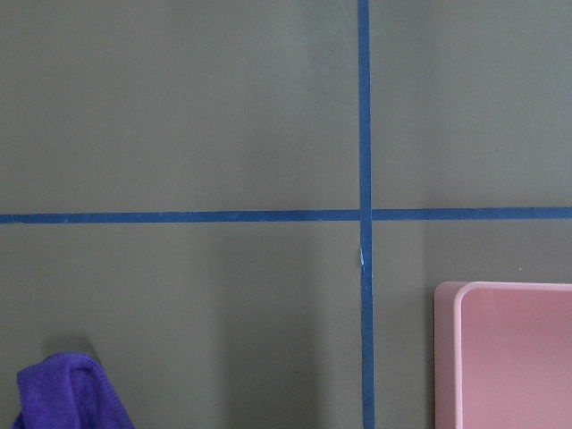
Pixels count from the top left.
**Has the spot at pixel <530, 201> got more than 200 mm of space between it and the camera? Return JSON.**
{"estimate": true}

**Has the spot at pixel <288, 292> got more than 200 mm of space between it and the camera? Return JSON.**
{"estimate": true}

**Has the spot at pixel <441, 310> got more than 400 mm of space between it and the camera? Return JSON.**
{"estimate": false}

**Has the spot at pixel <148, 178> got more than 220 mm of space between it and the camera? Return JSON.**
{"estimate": true}

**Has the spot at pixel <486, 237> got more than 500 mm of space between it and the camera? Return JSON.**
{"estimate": false}

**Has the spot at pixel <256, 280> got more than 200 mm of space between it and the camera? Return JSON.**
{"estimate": true}

